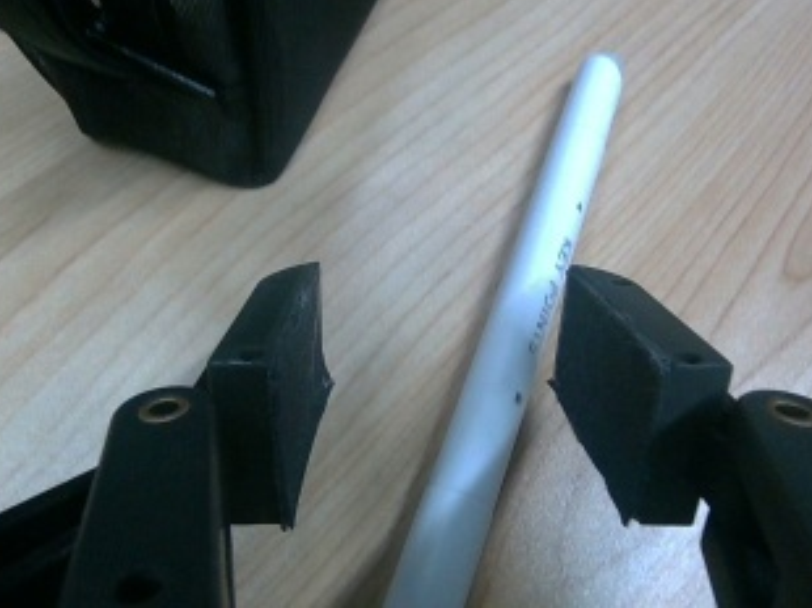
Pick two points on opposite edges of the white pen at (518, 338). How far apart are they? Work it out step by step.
True size ~ 1.3 cm
Edges: (484, 326), (544, 347)
Size in pixels = sqrt((544 - 484)**2 + (347 - 326)**2) = 64 px
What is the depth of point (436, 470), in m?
0.104
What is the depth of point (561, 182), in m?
0.130
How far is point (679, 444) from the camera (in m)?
0.072
